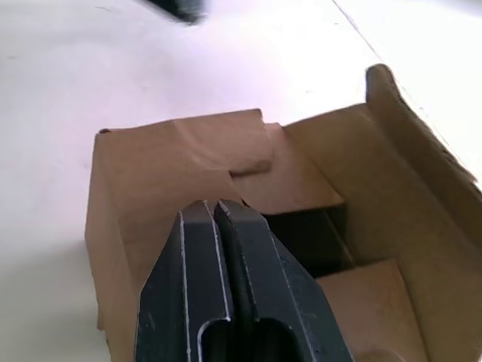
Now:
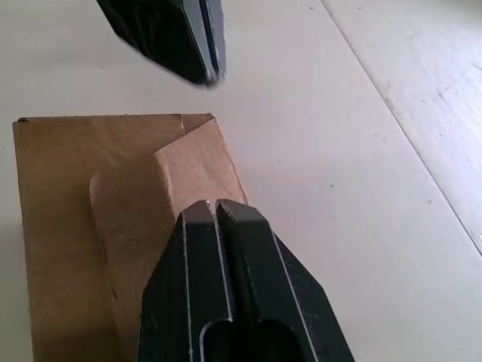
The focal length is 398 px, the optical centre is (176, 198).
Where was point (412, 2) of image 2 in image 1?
[433, 13]
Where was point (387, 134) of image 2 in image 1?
hidden
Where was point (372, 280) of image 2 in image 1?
hidden
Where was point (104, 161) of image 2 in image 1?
[181, 170]
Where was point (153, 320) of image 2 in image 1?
on the gripper
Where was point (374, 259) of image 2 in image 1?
hidden
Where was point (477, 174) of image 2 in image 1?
out of view
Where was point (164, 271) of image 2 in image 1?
on the gripper
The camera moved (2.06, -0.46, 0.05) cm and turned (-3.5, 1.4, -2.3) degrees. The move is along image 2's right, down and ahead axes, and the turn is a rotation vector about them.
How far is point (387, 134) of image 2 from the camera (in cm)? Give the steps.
In image 1: hidden, so can't triangulate
Depth ≈ 25.1 cm
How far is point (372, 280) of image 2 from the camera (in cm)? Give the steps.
In image 1: hidden, so can't triangulate
Depth ≈ 19.3 cm
